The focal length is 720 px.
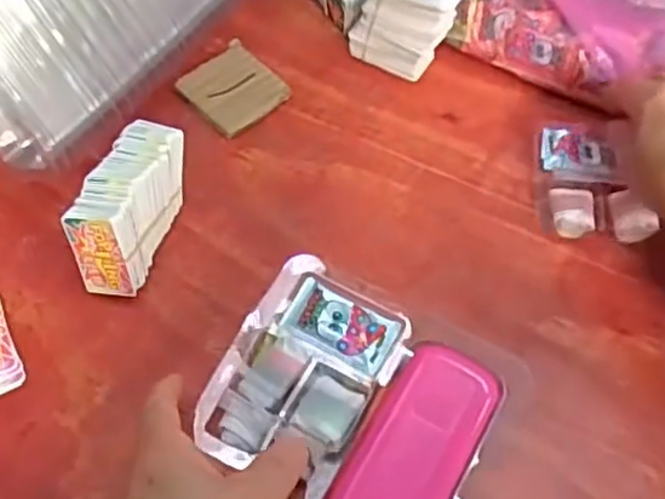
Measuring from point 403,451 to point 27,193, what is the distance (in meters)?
0.281

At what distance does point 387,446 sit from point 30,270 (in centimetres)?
23.0

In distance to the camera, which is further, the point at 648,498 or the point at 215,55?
the point at 215,55

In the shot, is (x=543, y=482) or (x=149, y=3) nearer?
(x=543, y=482)

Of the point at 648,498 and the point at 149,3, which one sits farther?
the point at 149,3

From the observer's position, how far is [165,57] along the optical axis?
45.5cm

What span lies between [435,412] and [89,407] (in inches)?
6.90

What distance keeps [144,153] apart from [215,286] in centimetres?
8.5

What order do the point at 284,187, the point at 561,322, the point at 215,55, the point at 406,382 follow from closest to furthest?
1. the point at 406,382
2. the point at 561,322
3. the point at 284,187
4. the point at 215,55

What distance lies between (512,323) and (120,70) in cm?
27.7

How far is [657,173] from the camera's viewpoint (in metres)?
0.363

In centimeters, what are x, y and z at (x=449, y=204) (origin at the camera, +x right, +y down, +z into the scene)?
(7.1, -2.8, 44.5)

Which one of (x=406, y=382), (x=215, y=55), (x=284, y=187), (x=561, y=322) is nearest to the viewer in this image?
(x=406, y=382)

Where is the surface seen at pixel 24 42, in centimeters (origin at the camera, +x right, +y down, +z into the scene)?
(-16.9, -11.4, 39.0)

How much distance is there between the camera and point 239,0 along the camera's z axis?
541mm

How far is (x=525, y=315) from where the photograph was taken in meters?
0.399

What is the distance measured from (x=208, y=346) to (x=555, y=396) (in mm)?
182

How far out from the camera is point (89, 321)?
1.290 feet

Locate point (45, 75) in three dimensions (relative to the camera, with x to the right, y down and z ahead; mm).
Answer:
(-162, -98, 401)

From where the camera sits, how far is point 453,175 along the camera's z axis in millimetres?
457

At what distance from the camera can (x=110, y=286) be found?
15.51 inches

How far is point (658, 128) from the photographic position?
0.368 meters

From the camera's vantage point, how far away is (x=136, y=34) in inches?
17.69
